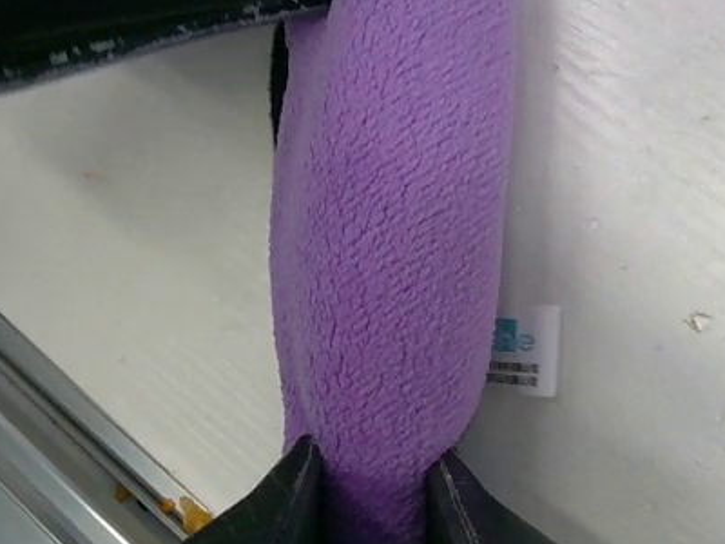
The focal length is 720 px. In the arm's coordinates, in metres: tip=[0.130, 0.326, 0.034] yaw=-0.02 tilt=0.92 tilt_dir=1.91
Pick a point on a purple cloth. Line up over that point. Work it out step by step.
Purple cloth: pixel (397, 104)
Where the gripper would land: (420, 441)
Gap right in the image ≈ 0.014 m (measured parallel to the ground, though from here the point appears left of the landing spot)
Gap up in the image ≈ 0.065 m
Image right, in the arm's axes = (cos(yaw), sin(yaw)) = (cos(-0.02), sin(-0.02)) = (1.000, -0.020)
Image up, in the arm's axes = (-sin(yaw), cos(yaw)) = (0.020, 1.000)
Move = gap right · image right + gap up · image up = 0.014 · (1.000, -0.020) + 0.065 · (0.020, 1.000) = (0.015, 0.065) m
New position = tip + move = (0.130, 0.326) + (0.015, 0.065) = (0.145, 0.391) m
Distance to move = √(0.015² + 0.065²) = 0.067 m
Lined up to begin with (within 0.02 m)? 0.067 ≥ 0.02, so no
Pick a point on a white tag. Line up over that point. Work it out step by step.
White tag: pixel (526, 340)
Where the gripper would land: (420, 441)
Gap right in the image ≈ 0.026 m
Gap up in the image ≈ 0.025 m
Image right, in the arm's axes = (cos(yaw), sin(yaw)) = (cos(-0.02), sin(-0.02)) = (1.000, -0.020)
Image up, in the arm's axes = (-sin(yaw), cos(yaw)) = (0.020, 1.000)
Move = gap right · image right + gap up · image up = 0.026 · (1.000, -0.020) + 0.025 · (0.020, 1.000) = (0.026, 0.024) m
New position = tip + move = (0.130, 0.326) + (0.026, 0.024) = (0.156, 0.350) m
Distance to move = √(0.026² + 0.024²) = 0.035 m
Lined up to begin with (within 0.02 m)? 0.035 ≥ 0.02, so no
